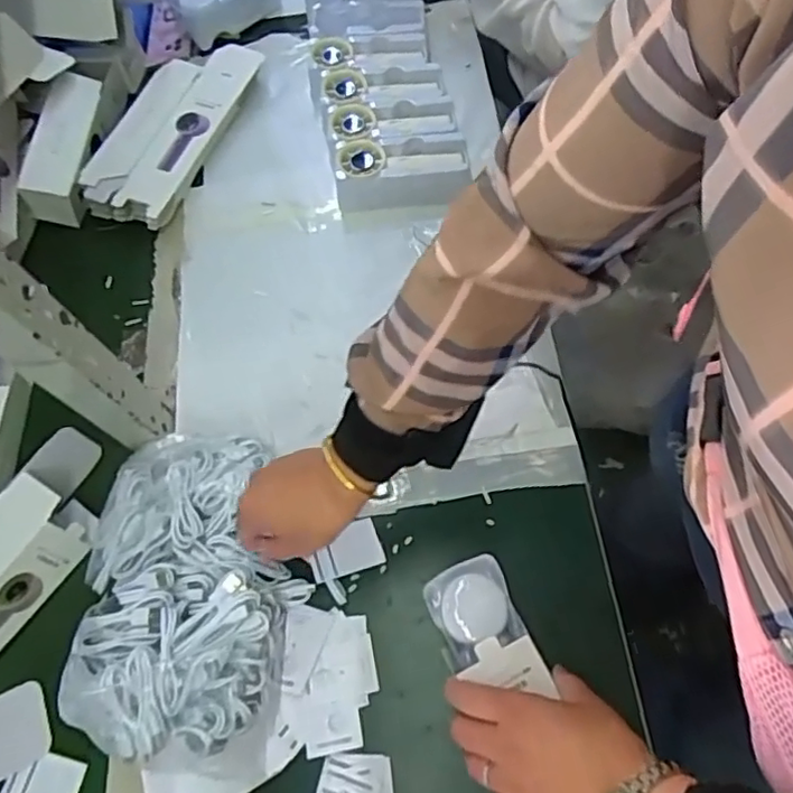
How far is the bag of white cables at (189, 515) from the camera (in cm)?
61.2
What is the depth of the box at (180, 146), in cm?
86.5
